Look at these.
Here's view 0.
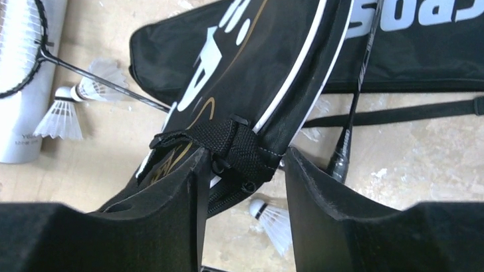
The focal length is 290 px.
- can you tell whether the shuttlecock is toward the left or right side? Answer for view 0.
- left
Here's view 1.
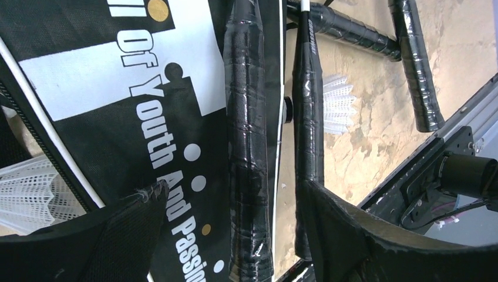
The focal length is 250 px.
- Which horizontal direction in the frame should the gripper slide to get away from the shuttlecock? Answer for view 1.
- left
